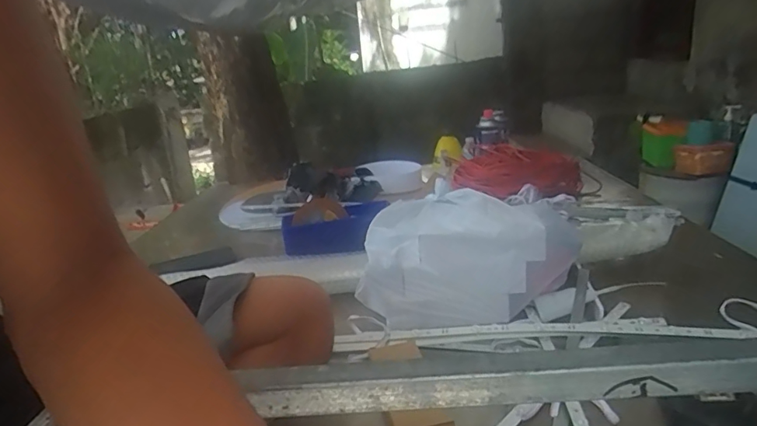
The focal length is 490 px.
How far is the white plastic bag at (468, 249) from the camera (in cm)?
70.6
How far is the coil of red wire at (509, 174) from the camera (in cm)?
121.7
